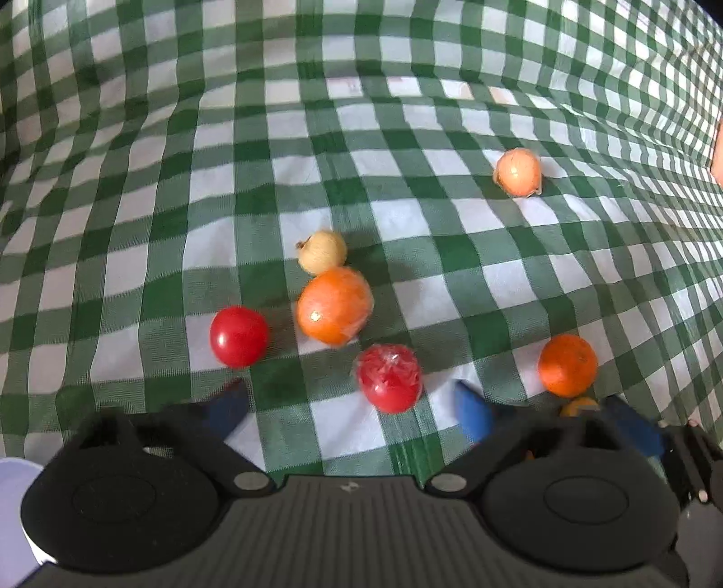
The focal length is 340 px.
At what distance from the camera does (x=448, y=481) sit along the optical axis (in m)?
0.060

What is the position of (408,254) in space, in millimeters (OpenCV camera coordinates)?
(33, -27, 194)

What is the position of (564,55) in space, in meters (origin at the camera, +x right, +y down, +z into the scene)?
(0.273, -0.315, 0.278)

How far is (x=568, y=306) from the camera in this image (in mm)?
191

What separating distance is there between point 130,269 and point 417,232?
178 millimetres

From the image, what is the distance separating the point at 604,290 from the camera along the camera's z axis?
0.203 m

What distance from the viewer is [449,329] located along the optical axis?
0.581ft

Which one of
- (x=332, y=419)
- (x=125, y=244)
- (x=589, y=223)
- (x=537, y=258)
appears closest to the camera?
(x=332, y=419)

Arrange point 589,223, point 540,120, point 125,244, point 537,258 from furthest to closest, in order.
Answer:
point 540,120 > point 589,223 > point 537,258 > point 125,244

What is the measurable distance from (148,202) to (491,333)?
0.772 feet

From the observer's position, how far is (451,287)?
188mm

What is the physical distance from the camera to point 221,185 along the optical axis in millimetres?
203

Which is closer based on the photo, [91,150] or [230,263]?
[230,263]

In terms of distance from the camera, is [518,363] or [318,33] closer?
[518,363]

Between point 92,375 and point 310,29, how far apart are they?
335 millimetres

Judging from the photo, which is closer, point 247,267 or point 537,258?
point 247,267

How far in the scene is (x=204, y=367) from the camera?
15.5 cm

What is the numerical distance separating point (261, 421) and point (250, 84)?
280mm

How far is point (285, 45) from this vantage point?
250mm

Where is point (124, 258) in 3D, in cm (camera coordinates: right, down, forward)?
(-14.1, -2.6, 17.3)

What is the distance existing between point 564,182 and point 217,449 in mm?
322

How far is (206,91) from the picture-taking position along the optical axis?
246 mm

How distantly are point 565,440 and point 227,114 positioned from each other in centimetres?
30.1
